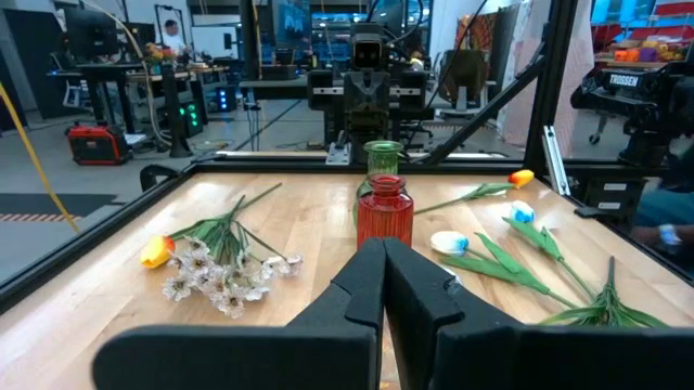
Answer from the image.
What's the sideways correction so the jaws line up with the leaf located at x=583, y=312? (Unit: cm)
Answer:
Right 20.5 cm.
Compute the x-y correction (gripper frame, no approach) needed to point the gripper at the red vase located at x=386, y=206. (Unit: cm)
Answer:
Right 2.2 cm; down 5.9 cm.
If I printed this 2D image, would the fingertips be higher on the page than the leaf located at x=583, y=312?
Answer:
Yes.
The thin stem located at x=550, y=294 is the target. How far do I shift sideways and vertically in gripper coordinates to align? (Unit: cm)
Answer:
Right 20.0 cm; down 16.4 cm.
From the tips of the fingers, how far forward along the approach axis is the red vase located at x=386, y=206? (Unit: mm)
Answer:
197 mm.
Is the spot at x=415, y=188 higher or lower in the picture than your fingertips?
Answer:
Higher.
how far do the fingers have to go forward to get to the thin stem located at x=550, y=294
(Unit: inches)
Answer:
8.4 in.
